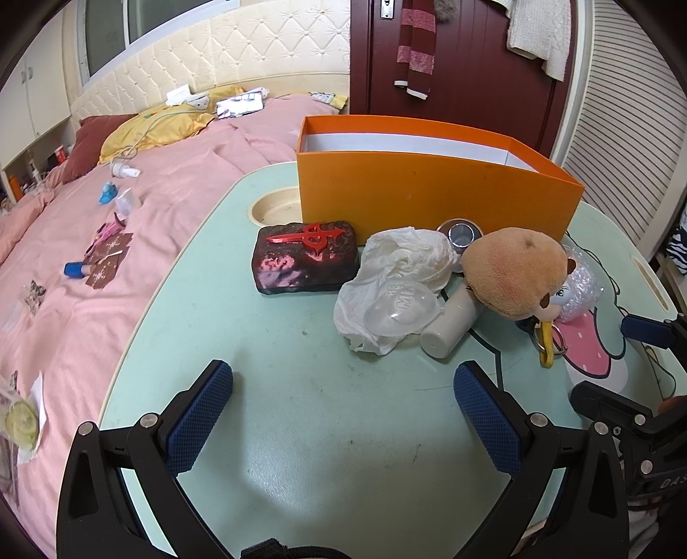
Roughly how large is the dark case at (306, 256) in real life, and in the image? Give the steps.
Real size ~ 5.7 cm
Opposite edges: (251, 260), (358, 254)
Size in the image = sqrt((358 - 251)**2 + (260 - 254)**2) = 107 px
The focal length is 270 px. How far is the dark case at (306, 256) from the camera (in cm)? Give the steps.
Distance = focal length * real size / size in the image = 270 * 5.7 / 107 = 14.4 cm
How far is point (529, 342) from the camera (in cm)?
12.3
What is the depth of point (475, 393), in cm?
8.7
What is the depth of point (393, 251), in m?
0.141
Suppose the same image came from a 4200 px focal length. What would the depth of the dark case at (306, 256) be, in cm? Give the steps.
Distance = focal length * real size / size in the image = 4200 * 5.7 / 107 = 223.7 cm
